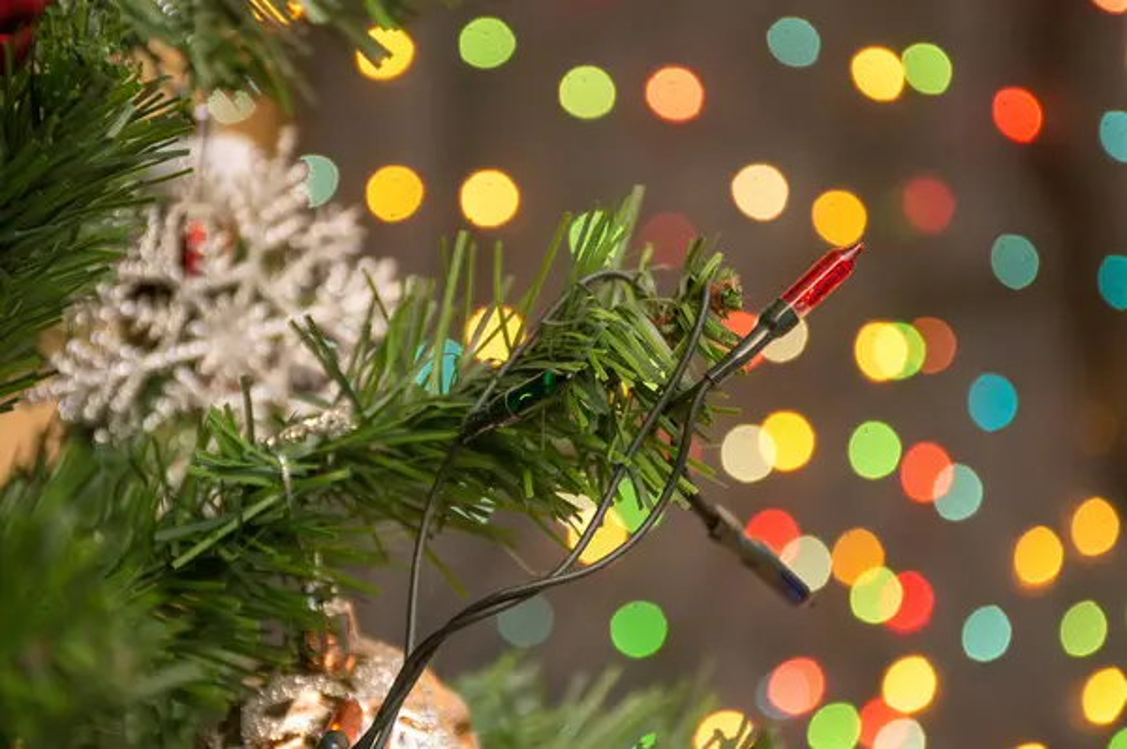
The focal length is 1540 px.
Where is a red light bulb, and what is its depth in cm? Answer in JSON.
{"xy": [821, 280], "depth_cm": 27.6}
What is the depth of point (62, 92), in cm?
27.0
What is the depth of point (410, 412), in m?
0.30
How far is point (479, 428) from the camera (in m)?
0.29
